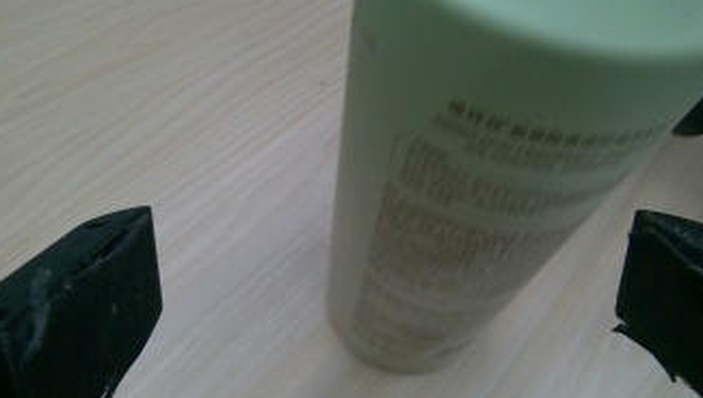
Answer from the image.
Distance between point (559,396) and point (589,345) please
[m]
0.034 m
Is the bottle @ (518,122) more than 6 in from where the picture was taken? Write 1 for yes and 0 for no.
0
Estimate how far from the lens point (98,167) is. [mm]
272 mm
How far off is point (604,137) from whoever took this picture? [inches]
3.6 in
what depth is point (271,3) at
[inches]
14.8 in
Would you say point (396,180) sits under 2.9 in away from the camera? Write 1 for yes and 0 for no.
0
